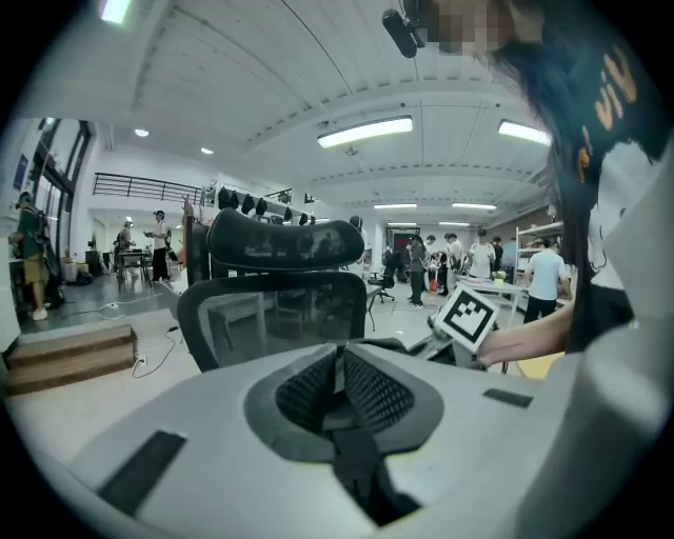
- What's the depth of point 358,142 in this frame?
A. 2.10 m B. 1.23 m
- A
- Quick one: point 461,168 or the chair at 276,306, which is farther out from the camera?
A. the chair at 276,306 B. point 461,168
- B
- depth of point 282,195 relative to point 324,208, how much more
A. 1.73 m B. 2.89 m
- A
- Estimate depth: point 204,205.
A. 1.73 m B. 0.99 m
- A
